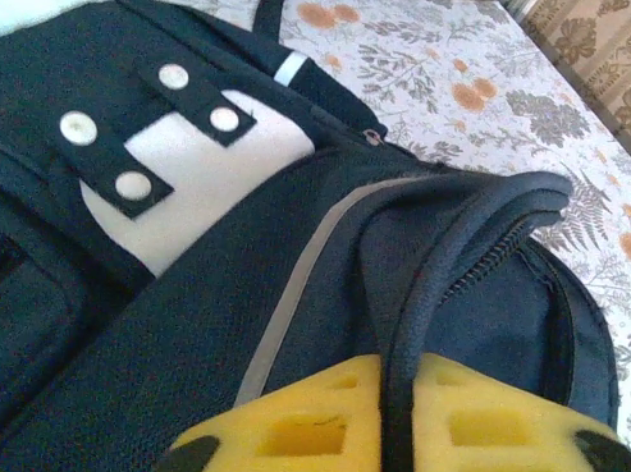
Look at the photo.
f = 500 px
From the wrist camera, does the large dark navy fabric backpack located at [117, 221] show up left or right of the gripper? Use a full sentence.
The large dark navy fabric backpack is positioned to the gripper's left.

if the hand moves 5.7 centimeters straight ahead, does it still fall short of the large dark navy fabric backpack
yes

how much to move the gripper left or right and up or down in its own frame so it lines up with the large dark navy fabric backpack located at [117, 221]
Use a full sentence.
To line the gripper up with the large dark navy fabric backpack located at [117, 221] in its own frame, it should move 11.3 centimeters left and 2.6 centimeters down.

